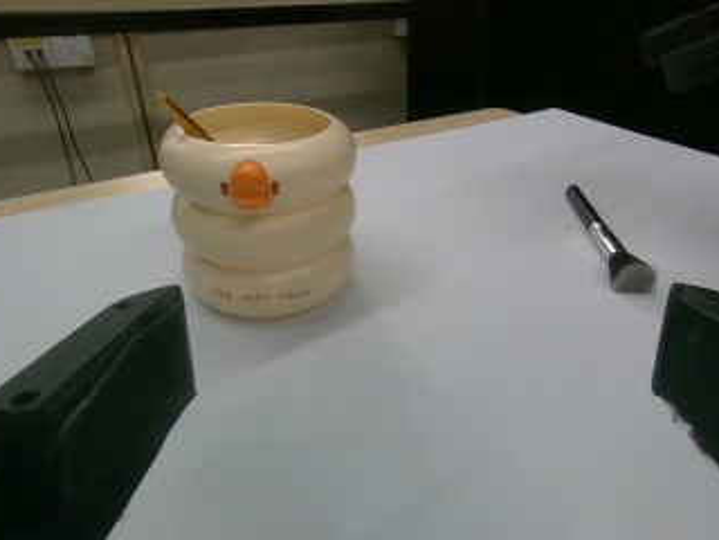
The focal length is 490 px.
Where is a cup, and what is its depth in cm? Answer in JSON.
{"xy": [261, 203], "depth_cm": 22.4}
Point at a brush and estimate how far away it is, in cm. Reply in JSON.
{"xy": [632, 273], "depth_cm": 30.1}
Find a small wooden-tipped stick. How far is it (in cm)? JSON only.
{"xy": [171, 109], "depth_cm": 22.7}
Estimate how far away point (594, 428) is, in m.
0.216
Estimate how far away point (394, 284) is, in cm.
30.7
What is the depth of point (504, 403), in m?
0.227
